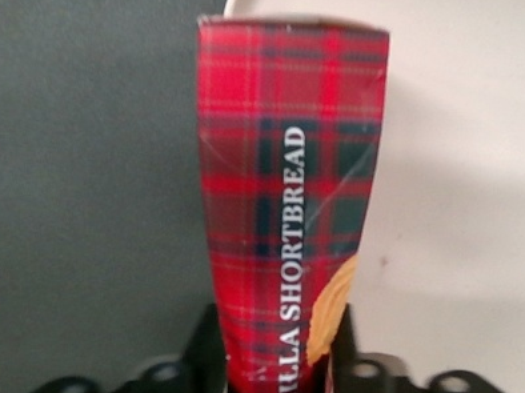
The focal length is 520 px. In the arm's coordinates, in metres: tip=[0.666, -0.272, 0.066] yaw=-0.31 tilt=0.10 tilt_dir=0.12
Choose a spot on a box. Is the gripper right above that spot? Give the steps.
Box: pixel (288, 233)
Where the gripper would land: (273, 324)
Error right in the picture ≈ 0.003 m
Error up in the picture ≈ 0.041 m
Picture right, in the arm's axes = (cos(yaw), sin(yaw)) = (cos(-0.31), sin(-0.31)) = (0.952, -0.305)
Picture up, in the arm's axes = (-sin(yaw), cos(yaw)) = (0.305, 0.952)
Move = error right × picture right + error up × picture up = 0.003 × (0.952, -0.305) + 0.041 × (0.305, 0.952) = (0.015, 0.038) m
New position = tip + move = (0.666, -0.272) + (0.015, 0.038) = (0.681, -0.234) m
Length of the move = √(0.015² + 0.038²) = 0.041 m
Lined up (within 0.02 m)? 0.041 ≥ 0.02, so no
